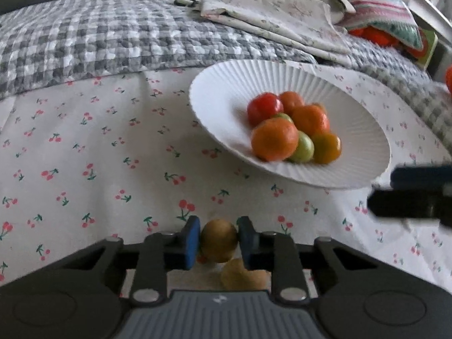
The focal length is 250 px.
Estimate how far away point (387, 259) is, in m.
0.16
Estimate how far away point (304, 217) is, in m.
0.19
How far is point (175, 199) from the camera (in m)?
0.18
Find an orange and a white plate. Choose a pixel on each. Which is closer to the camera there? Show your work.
Orange: pixel (273, 139), depth ≈ 16.7 cm
White plate: pixel (221, 92), depth ≈ 25.1 cm
Compare the depths: 16.7 < 25.1
Closer: orange
